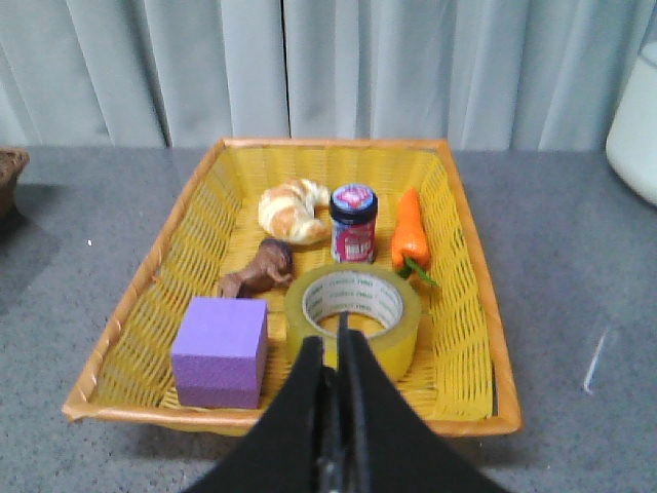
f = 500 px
<question>Tell the distance of the fingers tips to the yellow tape roll. Report lengths in cm.</question>
<answer>35.7 cm</answer>
<question>What is the separation between the fingertips and the purple block? Report lengths in cm.</question>
<answer>25.5 cm</answer>
<question>hey which is nearer the gripper tips, the carrot or the yellow basket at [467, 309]?</question>
<answer>the yellow basket</answer>
<question>How far ahead along the tool axis is the jam jar from the TCP? Report lengths in cm.</question>
<answer>36.1 cm</answer>
<question>I need to know whether the croissant is less than 60 cm from the hand's fingertips.</question>
<answer>yep</answer>
<question>gripper has to go left to reach the jam jar?</question>
<answer>nope</answer>
